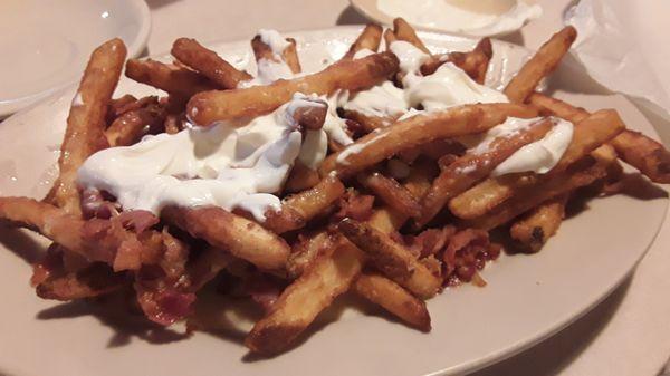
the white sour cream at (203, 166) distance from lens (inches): 18
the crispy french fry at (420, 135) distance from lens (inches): 18
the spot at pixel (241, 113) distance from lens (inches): 18
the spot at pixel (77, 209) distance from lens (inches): 17
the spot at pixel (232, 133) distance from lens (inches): 18
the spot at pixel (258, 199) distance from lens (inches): 17
